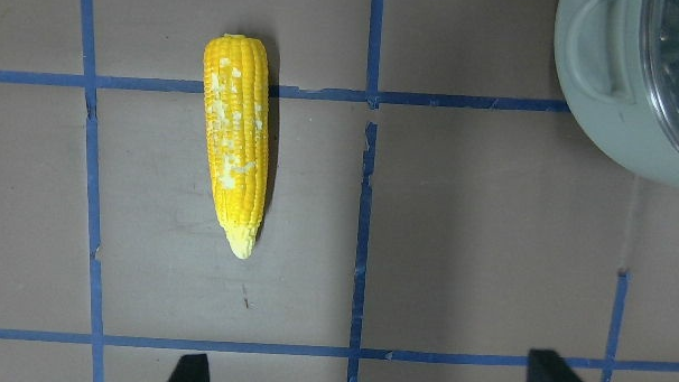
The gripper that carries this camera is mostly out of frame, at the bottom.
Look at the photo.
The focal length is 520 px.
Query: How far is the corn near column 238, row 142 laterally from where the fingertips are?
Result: 8.0 centimetres left
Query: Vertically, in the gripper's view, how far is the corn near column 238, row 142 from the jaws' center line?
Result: 5.7 centimetres up
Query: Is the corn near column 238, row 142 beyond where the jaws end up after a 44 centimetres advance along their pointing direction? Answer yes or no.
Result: no
